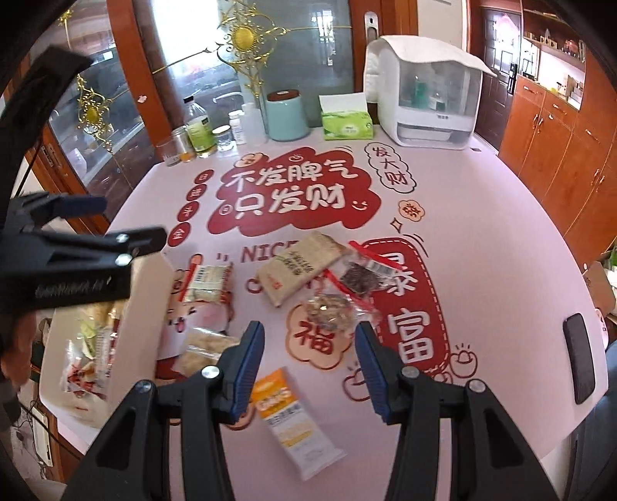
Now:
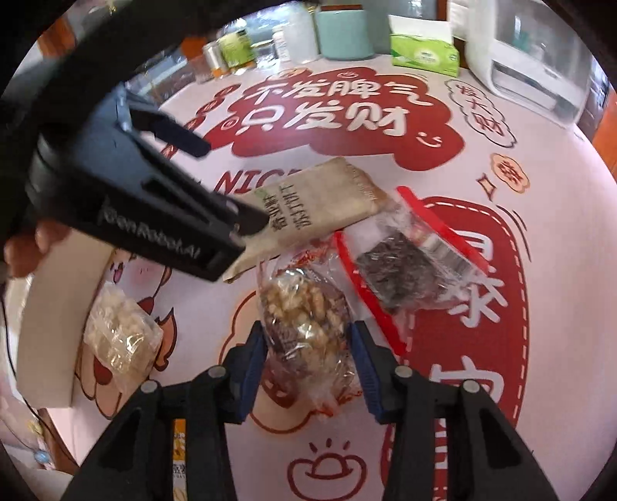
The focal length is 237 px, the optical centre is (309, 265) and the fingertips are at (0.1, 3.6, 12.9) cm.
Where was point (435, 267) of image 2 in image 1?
[375, 274]
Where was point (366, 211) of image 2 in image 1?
[337, 257]
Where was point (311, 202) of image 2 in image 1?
[309, 258]
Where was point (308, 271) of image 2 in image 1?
[324, 293]
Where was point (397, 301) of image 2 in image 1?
[362, 291]
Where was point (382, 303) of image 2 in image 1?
[356, 293]
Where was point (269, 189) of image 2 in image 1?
[284, 255]
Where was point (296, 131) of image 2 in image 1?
[279, 214]
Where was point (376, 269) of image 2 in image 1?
[350, 281]
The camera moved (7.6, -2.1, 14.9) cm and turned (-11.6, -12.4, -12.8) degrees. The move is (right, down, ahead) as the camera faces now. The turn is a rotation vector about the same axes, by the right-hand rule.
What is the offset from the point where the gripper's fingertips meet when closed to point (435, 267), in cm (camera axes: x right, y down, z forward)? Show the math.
Match in image 1: (375, 274)
Lens distortion: too large to triangulate
Estimated depth ≈ 12.5 cm
Right of the camera ≈ 7.4 cm
Down from the camera ≈ 0.2 cm
From the fingertips = (right, down, depth) - fingertips = (7.4, 0.2, 12.5) - (0.1, 3.6, 12.9) = (7.3, -3.4, -0.4) cm
Would the fingertips close on that exact spot? no
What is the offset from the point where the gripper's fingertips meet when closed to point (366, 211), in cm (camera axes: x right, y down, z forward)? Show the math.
Match in image 1: (337, 257)
Lens distortion: too large to triangulate
Estimated depth ≈ 15.1 cm
Right of the camera ≈ 3.8 cm
Down from the camera ≈ -3.6 cm
From the fingertips = (right, down, depth) - fingertips = (3.8, -3.6, 15.1) - (0.1, 3.6, 12.9) = (3.7, -7.2, 2.2) cm
Would the fingertips close on that exact spot? no
